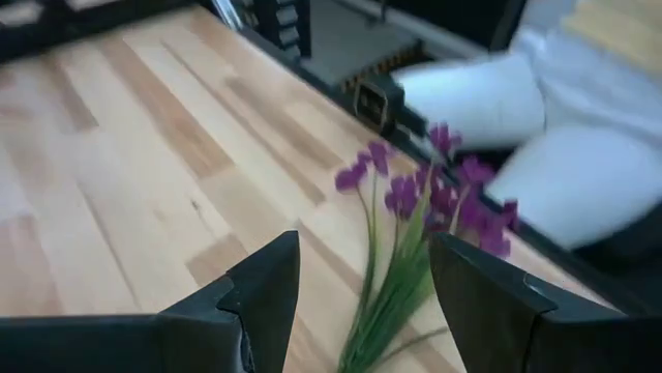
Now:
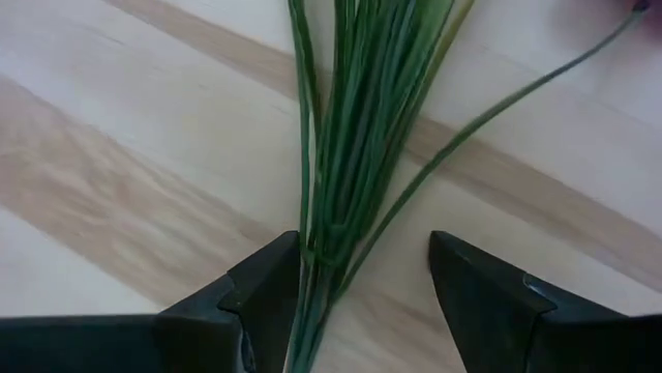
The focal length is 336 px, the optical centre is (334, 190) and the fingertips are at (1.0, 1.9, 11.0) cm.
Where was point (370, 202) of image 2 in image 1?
[380, 345]
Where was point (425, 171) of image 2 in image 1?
[403, 347]
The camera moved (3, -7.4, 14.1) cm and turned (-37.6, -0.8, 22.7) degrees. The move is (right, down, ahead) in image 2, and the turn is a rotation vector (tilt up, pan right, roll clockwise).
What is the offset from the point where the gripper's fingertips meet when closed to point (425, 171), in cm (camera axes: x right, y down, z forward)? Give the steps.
Same point in image 1: (403, 347)
Lens distortion: small
Without the rotation = (403, 347) rotated by (37.6, 0.8, -22.7) degrees = (414, 83)
Parallax in y = 83 − 171 = -88 px
Pixels from centre = 83 − 190 = -107 px
Depth = (focal length × move down − pixels from centre × move ahead) / parallax = (336 × (-7.4) − (-107) × 14.1) / (-88) = (-2486.4 − (-1508.7)) / (-88) = -977.7 / (-88) = 11.1 cm
Right of the camera = (x − centre x) × depth / focal length = (425 − 334) × 11.1 / 336 = 3.0 cm
Down from the camera = (y − centre y) × depth / focal length = (171 − 190) × 11.1 / 336 = -0.6 cm
From the fingertips = (right, down, depth) − fingertips = (3.0, -0.6, 11.1) − (1.0, 1.9, 11.0) = (2.0, -2.5, 0.1) cm
Between the fingers? no
